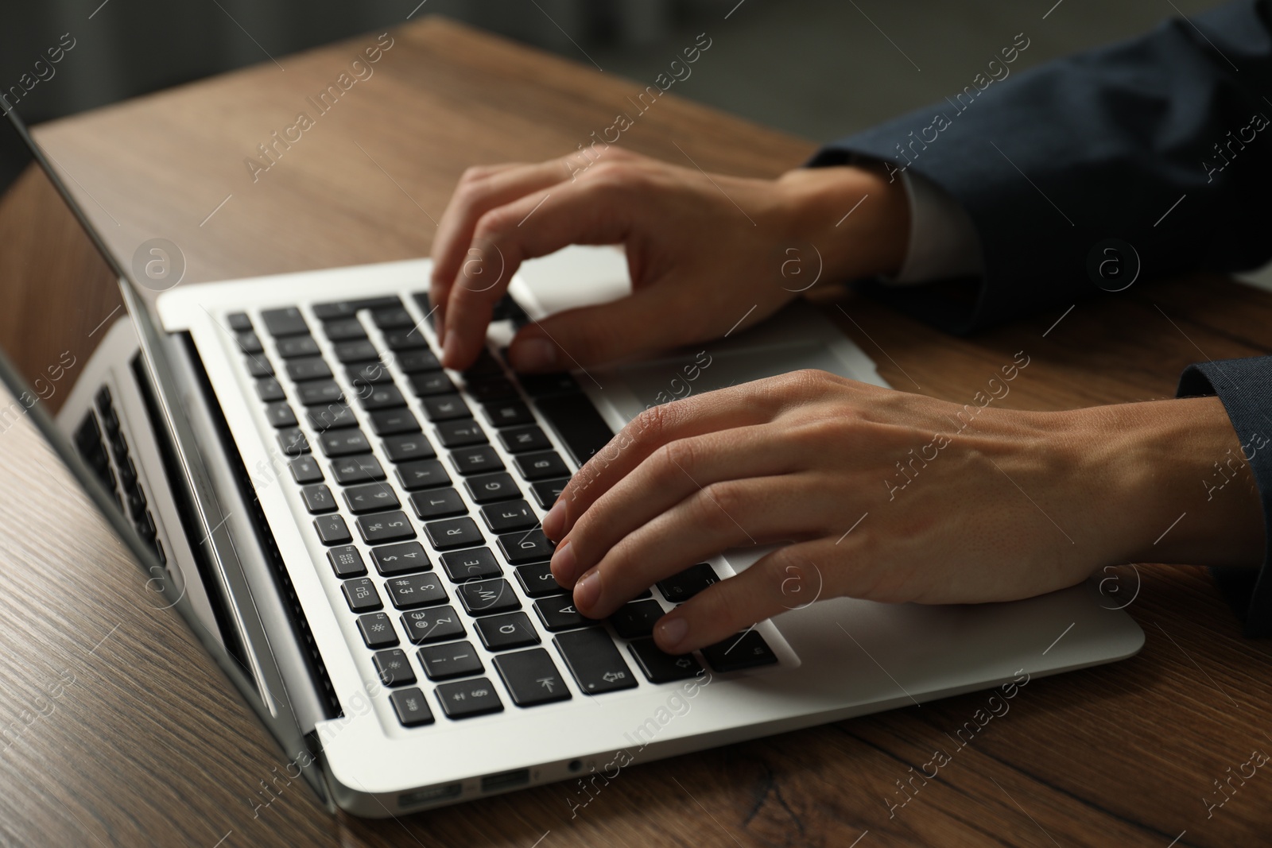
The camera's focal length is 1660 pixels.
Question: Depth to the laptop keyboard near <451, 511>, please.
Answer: 54.4 cm from the camera.

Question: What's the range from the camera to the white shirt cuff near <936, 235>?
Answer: The depth is 69.2 cm.

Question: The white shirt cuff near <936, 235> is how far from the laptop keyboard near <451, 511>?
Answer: I get 26.1 cm.

